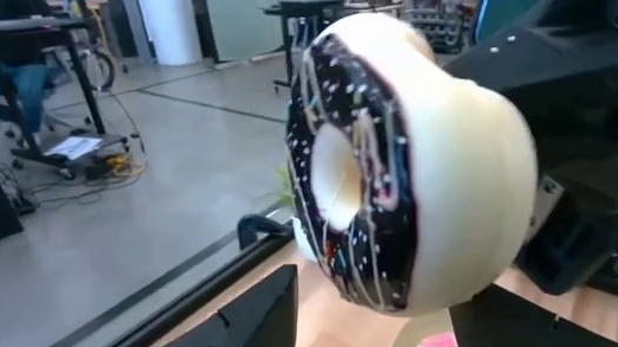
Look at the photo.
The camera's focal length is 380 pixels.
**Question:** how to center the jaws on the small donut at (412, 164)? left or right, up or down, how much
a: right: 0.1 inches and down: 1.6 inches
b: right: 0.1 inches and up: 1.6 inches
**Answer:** b

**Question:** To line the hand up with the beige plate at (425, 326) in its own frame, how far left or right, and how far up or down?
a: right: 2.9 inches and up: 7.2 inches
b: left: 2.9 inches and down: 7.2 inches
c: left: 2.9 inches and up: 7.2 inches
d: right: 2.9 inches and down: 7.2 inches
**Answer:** d

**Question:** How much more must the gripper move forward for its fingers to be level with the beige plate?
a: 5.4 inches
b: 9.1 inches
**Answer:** b

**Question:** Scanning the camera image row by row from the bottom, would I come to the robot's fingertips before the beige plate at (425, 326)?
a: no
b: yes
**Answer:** a

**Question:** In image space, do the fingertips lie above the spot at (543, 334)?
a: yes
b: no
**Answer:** a

